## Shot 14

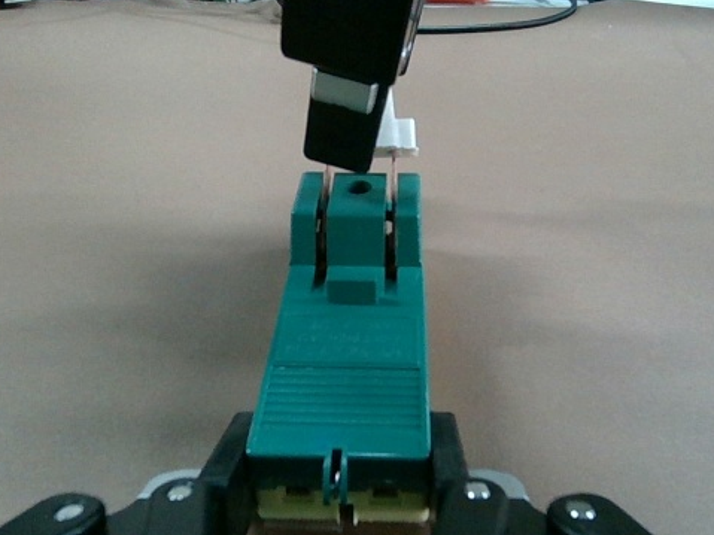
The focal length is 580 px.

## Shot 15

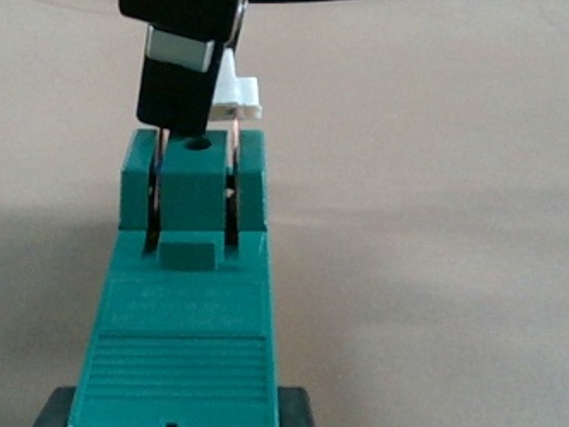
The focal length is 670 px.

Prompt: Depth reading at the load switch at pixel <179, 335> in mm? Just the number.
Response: 153

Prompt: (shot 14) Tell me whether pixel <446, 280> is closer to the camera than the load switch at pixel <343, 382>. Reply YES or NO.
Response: NO

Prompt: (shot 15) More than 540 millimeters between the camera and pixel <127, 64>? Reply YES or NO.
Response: NO

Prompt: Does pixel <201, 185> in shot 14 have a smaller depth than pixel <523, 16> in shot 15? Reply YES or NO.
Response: YES

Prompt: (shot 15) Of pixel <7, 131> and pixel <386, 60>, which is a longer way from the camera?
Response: pixel <386, 60>

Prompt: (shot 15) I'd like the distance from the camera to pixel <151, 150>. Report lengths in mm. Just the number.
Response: 192

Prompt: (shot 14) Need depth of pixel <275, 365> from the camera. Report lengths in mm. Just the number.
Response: 156

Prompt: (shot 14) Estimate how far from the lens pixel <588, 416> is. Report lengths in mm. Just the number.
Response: 172

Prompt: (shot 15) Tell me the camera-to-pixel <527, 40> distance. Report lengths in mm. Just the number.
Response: 446

